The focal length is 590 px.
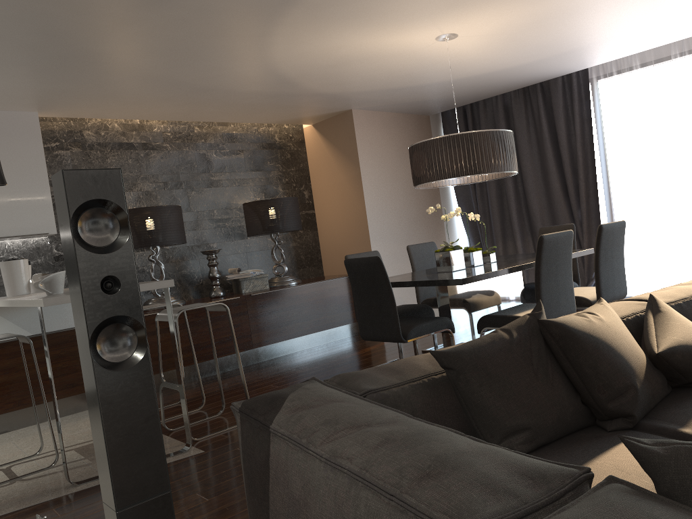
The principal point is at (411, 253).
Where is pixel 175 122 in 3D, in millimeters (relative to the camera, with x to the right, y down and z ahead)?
(-2439, -1354, 6147)

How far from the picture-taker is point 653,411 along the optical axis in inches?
72.2

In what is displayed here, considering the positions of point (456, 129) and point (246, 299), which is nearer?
point (246, 299)

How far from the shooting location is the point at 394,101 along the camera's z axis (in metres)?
6.44

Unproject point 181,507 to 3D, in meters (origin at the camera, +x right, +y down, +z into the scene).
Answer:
(-1.03, 1.14, 2.67)

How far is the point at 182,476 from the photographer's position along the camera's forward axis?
10.0 feet

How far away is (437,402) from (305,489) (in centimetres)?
59

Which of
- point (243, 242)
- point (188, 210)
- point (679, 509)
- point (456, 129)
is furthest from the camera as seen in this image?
point (456, 129)

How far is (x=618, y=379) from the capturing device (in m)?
1.80

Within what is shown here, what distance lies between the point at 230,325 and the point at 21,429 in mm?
2067

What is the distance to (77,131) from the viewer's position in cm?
551

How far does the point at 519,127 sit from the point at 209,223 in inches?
144

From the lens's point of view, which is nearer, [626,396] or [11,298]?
[626,396]

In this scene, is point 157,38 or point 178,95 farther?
point 178,95

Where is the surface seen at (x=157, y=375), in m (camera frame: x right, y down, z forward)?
(-2.23, 1.07, 5.22)

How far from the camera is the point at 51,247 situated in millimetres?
5307

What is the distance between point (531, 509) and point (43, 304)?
2.95 metres

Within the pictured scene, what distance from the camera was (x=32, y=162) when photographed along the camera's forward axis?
4.94 m

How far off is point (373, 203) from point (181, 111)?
7.15ft

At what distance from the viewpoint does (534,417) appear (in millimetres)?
1686

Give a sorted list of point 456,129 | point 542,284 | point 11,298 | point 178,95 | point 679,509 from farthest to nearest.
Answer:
1. point 456,129
2. point 178,95
3. point 11,298
4. point 542,284
5. point 679,509

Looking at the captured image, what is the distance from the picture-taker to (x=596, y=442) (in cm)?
165

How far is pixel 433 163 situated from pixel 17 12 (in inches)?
101
